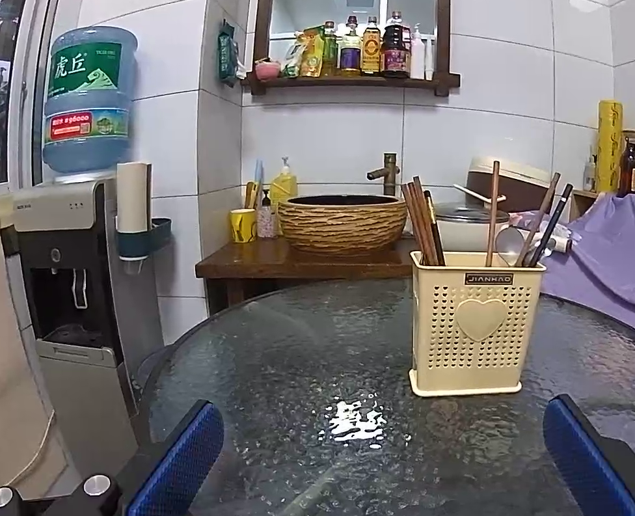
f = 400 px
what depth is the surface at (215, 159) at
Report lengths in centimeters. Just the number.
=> 119.1
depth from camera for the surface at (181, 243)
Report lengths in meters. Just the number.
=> 1.117
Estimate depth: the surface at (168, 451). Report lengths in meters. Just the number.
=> 0.088
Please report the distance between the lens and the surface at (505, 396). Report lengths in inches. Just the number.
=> 15.9
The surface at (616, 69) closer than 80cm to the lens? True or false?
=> False
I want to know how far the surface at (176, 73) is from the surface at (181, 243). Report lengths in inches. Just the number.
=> 19.4
